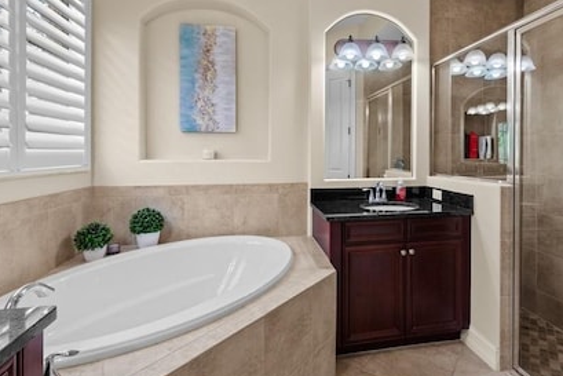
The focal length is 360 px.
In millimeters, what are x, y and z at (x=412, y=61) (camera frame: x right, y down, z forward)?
(1024, -987, 2640)

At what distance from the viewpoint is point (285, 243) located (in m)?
2.41

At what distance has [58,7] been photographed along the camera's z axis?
210cm

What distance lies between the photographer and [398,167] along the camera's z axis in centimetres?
272

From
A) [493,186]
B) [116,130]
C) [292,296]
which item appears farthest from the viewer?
[116,130]

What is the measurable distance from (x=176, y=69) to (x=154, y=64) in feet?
0.49

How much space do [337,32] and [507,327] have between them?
222cm

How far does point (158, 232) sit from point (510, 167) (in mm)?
2242

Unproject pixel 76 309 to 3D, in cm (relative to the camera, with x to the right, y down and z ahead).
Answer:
(-102, 60, 202)

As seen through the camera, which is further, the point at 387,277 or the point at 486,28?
the point at 486,28

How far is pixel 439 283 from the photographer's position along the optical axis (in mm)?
2177

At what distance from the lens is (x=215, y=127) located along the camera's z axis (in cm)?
268

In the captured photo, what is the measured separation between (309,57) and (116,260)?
1.83 metres

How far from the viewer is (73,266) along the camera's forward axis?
7.18 feet

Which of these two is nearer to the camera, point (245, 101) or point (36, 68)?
point (36, 68)

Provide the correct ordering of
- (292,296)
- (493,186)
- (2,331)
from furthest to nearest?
(493,186) > (292,296) > (2,331)

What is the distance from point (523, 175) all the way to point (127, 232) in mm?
2540

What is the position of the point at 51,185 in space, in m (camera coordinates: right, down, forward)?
(-1.23, -0.03, 2.14)

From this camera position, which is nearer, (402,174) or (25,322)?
(25,322)

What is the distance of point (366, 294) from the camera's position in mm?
2126

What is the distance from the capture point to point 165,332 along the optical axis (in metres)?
1.32

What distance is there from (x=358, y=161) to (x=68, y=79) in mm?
1918

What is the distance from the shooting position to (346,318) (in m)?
2.12
